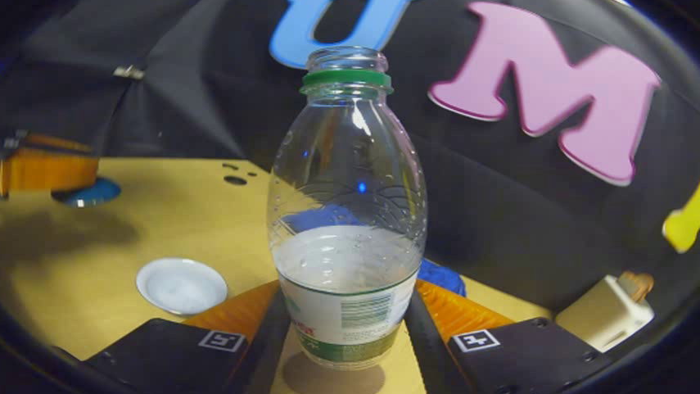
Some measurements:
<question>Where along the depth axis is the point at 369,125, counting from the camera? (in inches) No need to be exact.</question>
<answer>Seen from the camera, the point at 369,125 lies at a depth of 3 in.</answer>
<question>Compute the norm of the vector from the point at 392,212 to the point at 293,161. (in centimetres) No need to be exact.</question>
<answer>Between the point at 392,212 and the point at 293,161, the distance is 4 cm.</answer>
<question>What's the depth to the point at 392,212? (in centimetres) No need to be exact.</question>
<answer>In this image, the depth of the point at 392,212 is roughly 9 cm.</answer>
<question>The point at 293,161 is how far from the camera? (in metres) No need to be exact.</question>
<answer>The range from the camera to the point at 293,161 is 0.09 m.</answer>
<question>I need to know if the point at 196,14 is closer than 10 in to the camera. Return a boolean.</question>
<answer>False</answer>
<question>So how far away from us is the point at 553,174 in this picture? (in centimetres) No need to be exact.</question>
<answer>The point at 553,174 is at a depth of 33 cm.</answer>
